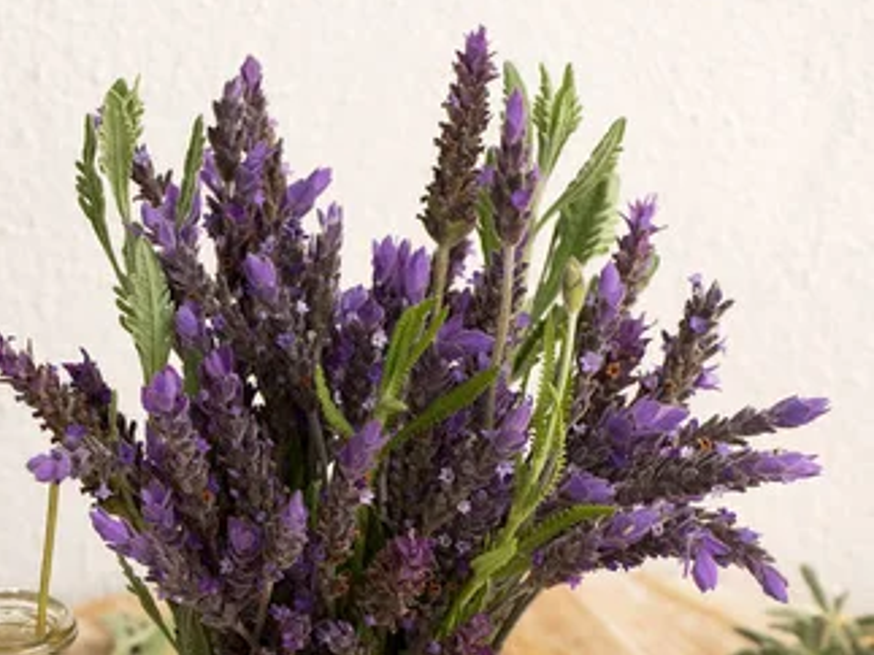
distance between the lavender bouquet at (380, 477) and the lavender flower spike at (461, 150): 10 cm.
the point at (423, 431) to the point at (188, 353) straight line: 7 cm.
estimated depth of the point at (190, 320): 88 cm.
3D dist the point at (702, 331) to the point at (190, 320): 15 cm.
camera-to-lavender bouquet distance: 92 cm.
